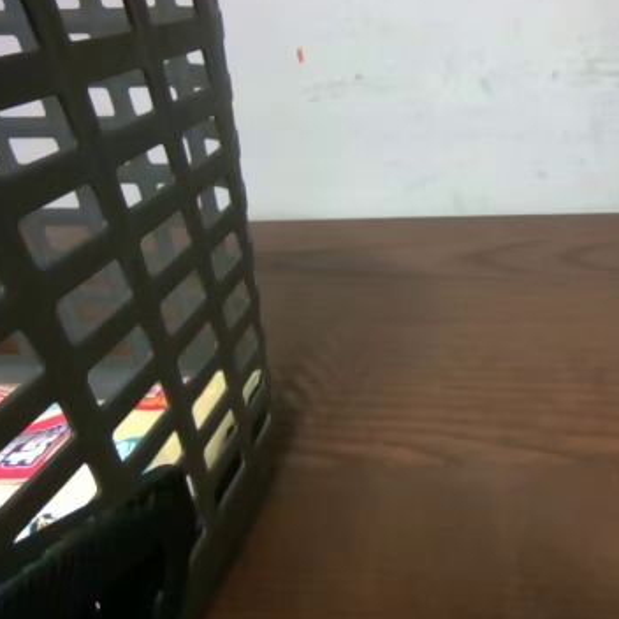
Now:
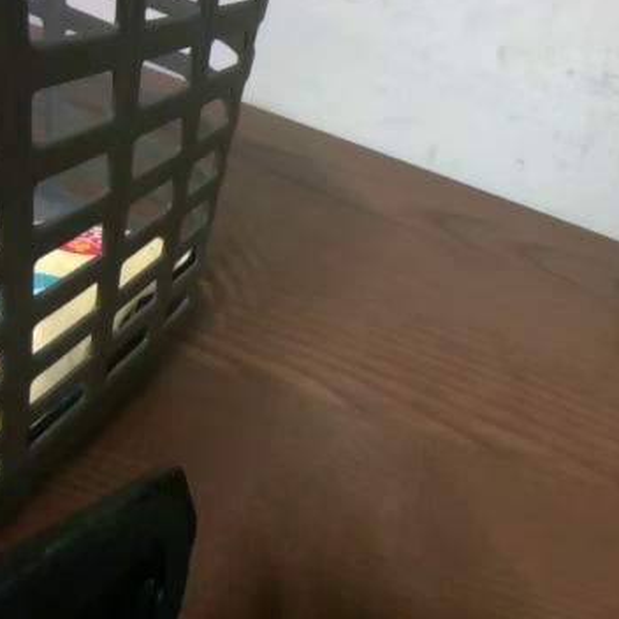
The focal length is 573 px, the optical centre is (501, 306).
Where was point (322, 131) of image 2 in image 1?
[355, 217]
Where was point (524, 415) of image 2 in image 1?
[614, 417]
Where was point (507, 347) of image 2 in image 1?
[579, 356]
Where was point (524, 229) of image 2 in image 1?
[566, 236]
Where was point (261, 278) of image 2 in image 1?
[335, 371]
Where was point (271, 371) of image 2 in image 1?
[366, 453]
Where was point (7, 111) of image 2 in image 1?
[45, 327]
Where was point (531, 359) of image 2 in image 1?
[606, 359]
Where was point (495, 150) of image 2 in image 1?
[512, 173]
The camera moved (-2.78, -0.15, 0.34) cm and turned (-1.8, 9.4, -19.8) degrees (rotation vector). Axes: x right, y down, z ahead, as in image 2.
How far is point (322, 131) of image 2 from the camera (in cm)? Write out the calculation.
In image 1: (355, 217)
Lens distortion: small
Corrected for the turn = (355, 217) rotated by (1.8, -9.4, 19.8) degrees = (296, 130)
Parallax in x = 296 - 322 = -26 px
Pixels from centre = 296 - 501 = -205 px
Depth = (focal length × move right - pixels from centre × move ahead) / parallax = (573 × (-2.78) - (-205) × 0.34) / (-26) = (-1592.94 - (-69.7)) / (-26) = -1523.24 / (-26) = 58.6 cm
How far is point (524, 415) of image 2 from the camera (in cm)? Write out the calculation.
In image 1: (614, 417)
Lens distortion: small
Corrected for the turn = (614, 417) rotated by (1.8, -9.4, 19.8) degrees = (480, 413)
Parallax in x = 480 - 524 = -44 px
Pixels from centre = 480 - 501 = -21 px
Depth = (focal length × move right - pixels from centre × move ahead) / parallax = (573 × (-2.78) - (-21) × 0.34) / (-44) = (-1592.94 - (-7.14)) / (-44) = -1585.8 / (-44) = 36.0 cm
